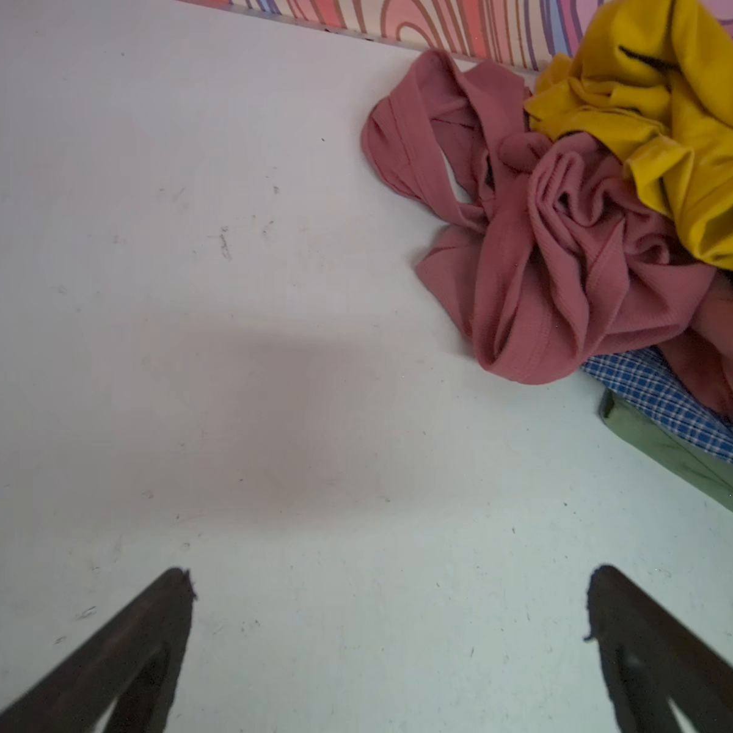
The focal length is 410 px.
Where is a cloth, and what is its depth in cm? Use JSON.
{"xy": [553, 273], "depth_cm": 21.5}
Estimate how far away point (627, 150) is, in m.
0.222
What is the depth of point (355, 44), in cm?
34.1
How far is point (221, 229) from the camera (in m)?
0.253
